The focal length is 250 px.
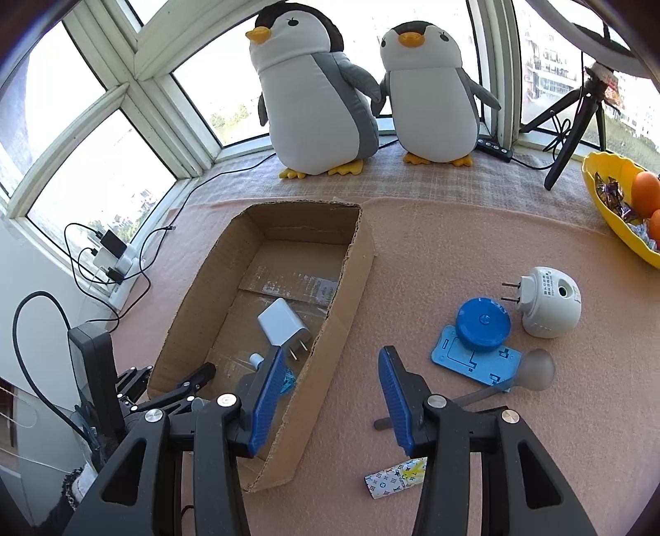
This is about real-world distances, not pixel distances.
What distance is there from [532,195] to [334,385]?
0.337 metres

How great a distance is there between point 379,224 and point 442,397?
9.60 inches

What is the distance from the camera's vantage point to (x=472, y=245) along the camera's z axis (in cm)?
23.9

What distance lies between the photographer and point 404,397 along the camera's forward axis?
0.258 feet

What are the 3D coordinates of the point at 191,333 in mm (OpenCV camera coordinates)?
(-159, 54, 256)

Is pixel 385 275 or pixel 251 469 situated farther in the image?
pixel 385 275

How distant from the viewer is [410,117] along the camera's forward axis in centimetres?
27.1

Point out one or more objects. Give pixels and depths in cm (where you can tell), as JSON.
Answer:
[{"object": "round blue disc", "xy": [482, 324], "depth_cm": 18.2}, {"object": "small patterned packet", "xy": [396, 480], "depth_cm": 14.9}, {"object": "glossy yellow bowl", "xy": [610, 215]}, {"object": "flat blue plate", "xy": [474, 363], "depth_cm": 18.0}]

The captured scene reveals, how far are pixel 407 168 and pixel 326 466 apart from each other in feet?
1.249

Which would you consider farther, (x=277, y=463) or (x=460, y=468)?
(x=277, y=463)

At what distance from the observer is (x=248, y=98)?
439mm

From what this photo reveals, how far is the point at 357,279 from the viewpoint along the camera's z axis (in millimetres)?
225

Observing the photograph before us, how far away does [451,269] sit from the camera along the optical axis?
23.5 centimetres

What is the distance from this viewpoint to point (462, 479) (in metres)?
0.042

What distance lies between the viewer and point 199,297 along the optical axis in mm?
264

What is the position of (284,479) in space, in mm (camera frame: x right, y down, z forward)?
(-38, 159, 163)

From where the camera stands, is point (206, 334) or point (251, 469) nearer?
point (251, 469)

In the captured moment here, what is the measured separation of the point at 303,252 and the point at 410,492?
0.900 feet
